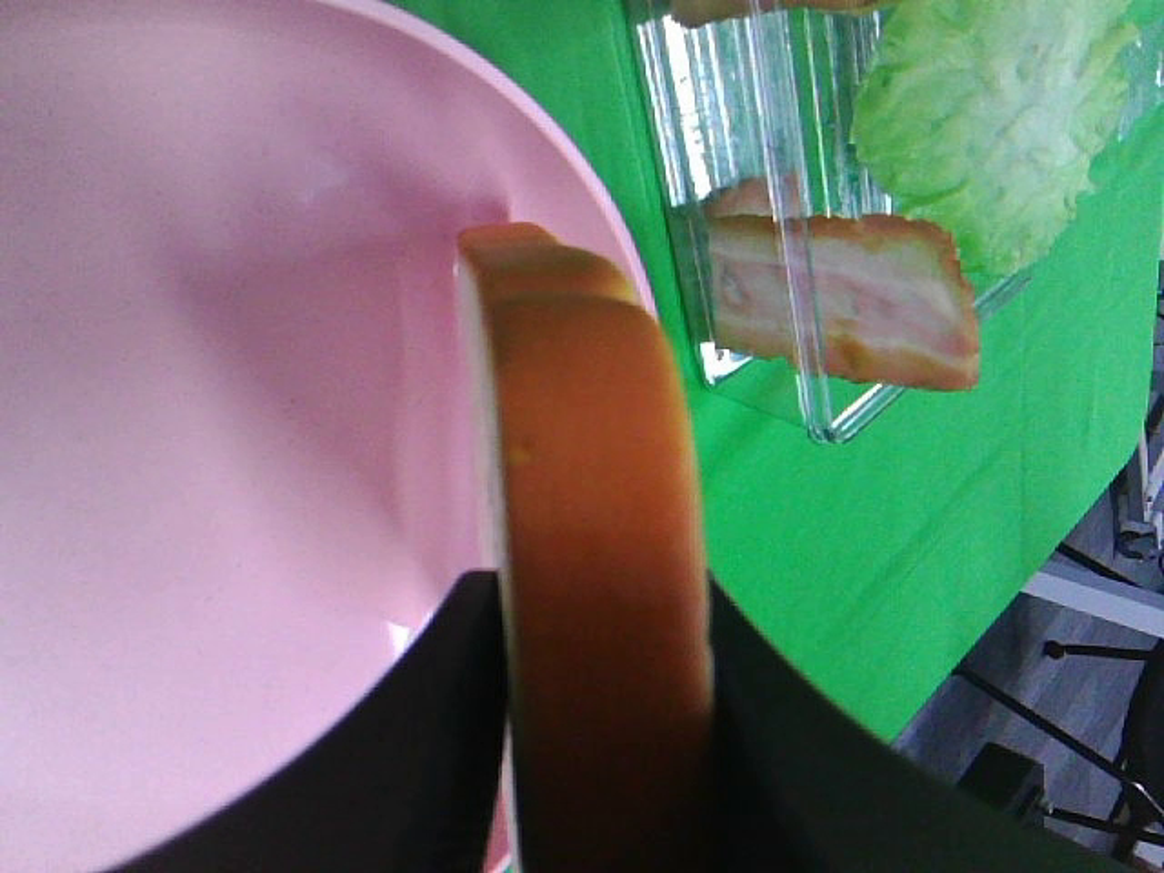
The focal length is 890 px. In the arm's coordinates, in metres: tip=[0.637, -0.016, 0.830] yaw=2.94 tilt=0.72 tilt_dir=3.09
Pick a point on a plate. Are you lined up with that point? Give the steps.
Plate: at (240, 182)
Where the gripper would land if it went straight down: (276, 454)
Gap right in the picture ≈ -0.004 m
Gap up in the picture ≈ 0.055 m
Picture right, in the arm's axes = (cos(yaw), sin(yaw)) = (cos(2.94), sin(2.94)) = (-0.980, 0.200)
Picture up, in the arm's axes = (-sin(yaw), cos(yaw)) = (-0.200, -0.980)
Move = gap right · picture right + gap up · picture up = -0.004 · (-0.980, 0.200) + 0.055 · (-0.200, -0.980) = (-0.007, -0.055) m
New position = tip + move = (0.637, -0.016) + (-0.007, -0.055) = (0.630, -0.071) m
Distance to move = √((-0.007)² + (-0.055)²) = 0.055 m
Lined up (within 0.02 m)? 0.055 ≥ 0.02, so no
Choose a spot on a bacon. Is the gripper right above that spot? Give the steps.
Bacon: at (895, 295)
Where the gripper would land if it went straight down: (276, 454)
Gap right in the picture ≈ 0.122 m
Gap up in the picture ≈ 0.032 m
Picture right, in the arm's axes = (cos(yaw), sin(yaw)) = (cos(2.94), sin(2.94)) = (-0.980, 0.200)
Picture up, in the arm's axes = (-sin(yaw), cos(yaw)) = (-0.200, -0.980)
Move = gap right · picture right + gap up · picture up = 0.122 · (-0.980, 0.200) + 0.032 · (-0.200, -0.980) = (-0.126, -0.007) m
New position = tip + move = (0.637, -0.016) + (-0.126, -0.007) = (0.511, -0.023) m
Distance to move = √((-0.126)² + (-0.007)²) = 0.126 m
Lined up (within 0.02 m)? 0.126 ≥ 0.02, so no
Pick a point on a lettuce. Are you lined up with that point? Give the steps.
Lettuce: at (988, 108)
Where the gripper would land if it went straight down: (276, 454)
Gap right in the picture ≈ 0.228 m
Gap up in the picture ≈ 0.078 m
Picture right, in the arm's axes = (cos(yaw), sin(yaw)) = (cos(2.94), sin(2.94)) = (-0.980, 0.200)
Picture up, in the arm's axes = (-sin(yaw), cos(yaw)) = (-0.200, -0.980)
Move = gap right · picture right + gap up · picture up = 0.228 · (-0.980, 0.200) + 0.078 · (-0.200, -0.980) = (-0.239, -0.031) m
New position = tip + move = (0.637, -0.016) + (-0.239, -0.031) = (0.398, -0.047) m
Distance to move = √((-0.239)² + (-0.031)²) = 0.241 m
Lined up (within 0.02 m)? 0.241 ≥ 0.02, so no
